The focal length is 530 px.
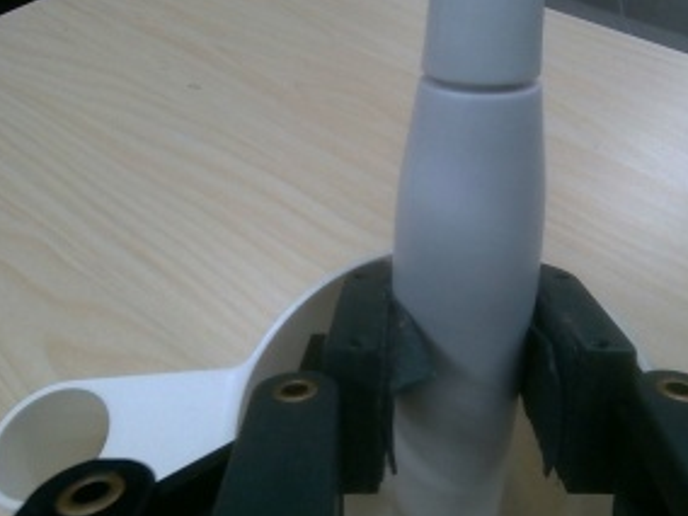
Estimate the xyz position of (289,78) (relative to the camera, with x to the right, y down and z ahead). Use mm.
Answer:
(-33, -111, 335)

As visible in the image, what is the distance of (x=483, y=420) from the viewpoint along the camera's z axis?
88 mm

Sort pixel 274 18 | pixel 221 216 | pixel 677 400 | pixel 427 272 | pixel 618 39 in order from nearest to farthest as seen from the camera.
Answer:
1. pixel 677 400
2. pixel 427 272
3. pixel 221 216
4. pixel 618 39
5. pixel 274 18

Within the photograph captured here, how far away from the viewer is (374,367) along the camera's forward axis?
0.235 ft

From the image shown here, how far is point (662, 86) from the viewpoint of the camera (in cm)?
30.2

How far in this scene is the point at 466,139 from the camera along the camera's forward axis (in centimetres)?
7.4

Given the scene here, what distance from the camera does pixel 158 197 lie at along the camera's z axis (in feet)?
0.914

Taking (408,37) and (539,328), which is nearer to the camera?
(539,328)

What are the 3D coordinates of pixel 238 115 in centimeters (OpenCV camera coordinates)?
(-6.0, -8.3, 31.6)

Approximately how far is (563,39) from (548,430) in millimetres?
335

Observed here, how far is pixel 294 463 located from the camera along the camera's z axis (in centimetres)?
5.7

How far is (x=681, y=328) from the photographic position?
0.203 metres

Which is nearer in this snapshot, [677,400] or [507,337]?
[677,400]

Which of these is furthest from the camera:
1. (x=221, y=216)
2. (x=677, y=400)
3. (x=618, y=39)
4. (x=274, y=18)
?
(x=274, y=18)

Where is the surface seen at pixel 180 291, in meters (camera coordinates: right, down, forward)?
(-0.071, 0.015, 0.241)

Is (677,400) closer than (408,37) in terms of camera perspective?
Yes

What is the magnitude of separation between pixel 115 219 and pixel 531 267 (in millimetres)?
236

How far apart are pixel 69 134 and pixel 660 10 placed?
2047mm

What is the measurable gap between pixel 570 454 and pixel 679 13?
217.5 cm

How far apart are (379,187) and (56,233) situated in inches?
6.15

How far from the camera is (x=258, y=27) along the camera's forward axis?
0.374 m

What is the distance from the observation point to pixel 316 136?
298mm

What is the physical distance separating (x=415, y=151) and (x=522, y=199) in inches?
0.70
